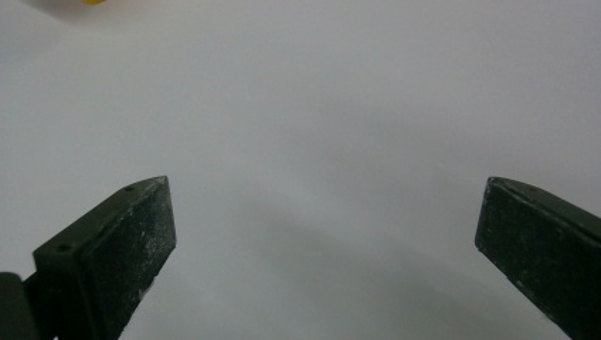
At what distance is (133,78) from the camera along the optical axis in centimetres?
19.0

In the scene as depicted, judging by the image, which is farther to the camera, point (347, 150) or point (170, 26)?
point (170, 26)

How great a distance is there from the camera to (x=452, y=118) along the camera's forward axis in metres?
0.151

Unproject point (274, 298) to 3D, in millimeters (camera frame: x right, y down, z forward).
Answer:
(-10, 49, 118)

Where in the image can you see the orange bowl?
[91, 2]

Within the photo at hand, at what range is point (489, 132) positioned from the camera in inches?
5.71

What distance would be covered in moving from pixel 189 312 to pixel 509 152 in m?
0.153

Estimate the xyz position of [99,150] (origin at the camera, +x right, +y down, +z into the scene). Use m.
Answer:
(-0.107, -0.010, 0.163)

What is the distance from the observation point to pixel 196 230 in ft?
0.442

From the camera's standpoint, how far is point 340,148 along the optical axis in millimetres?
149

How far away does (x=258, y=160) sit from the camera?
15.0 centimetres

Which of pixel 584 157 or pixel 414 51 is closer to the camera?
pixel 584 157

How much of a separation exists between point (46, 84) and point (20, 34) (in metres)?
0.072

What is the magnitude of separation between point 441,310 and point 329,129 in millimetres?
92

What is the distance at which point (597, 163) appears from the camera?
0.434ft

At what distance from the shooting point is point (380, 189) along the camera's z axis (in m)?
0.136

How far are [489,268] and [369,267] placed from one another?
45 mm
